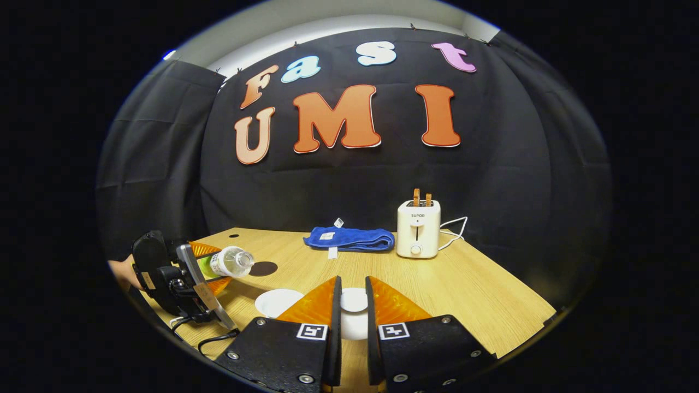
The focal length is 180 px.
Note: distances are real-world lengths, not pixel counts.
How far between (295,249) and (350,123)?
0.568 m

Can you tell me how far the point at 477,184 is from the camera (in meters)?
0.509

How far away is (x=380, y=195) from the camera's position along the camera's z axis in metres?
0.642

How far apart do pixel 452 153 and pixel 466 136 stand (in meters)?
0.092

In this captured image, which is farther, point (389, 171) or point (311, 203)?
point (311, 203)

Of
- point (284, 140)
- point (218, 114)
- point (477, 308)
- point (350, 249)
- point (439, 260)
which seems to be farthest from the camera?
point (218, 114)

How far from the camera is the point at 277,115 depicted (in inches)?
27.29

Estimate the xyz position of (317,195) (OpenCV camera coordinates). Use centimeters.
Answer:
(-13.7, -2.5, 70.8)

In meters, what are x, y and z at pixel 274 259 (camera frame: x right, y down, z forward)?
(-0.237, 0.208, 0.481)

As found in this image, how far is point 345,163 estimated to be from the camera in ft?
2.141

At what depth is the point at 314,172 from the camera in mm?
691

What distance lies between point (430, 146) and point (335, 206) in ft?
1.474

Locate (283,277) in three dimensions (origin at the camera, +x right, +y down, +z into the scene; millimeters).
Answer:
(-168, 217, 375)

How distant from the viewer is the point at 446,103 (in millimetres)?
474

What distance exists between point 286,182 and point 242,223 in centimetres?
39.8

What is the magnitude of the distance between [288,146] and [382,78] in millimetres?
524

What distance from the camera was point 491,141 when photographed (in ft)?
1.454

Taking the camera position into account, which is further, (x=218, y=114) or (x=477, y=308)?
(x=218, y=114)

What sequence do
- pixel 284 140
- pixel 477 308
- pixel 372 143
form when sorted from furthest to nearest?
pixel 284 140, pixel 372 143, pixel 477 308

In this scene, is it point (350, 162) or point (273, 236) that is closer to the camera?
point (350, 162)

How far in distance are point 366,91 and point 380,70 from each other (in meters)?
0.151

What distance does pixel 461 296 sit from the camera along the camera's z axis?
0.231m

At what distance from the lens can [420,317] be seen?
7.8cm
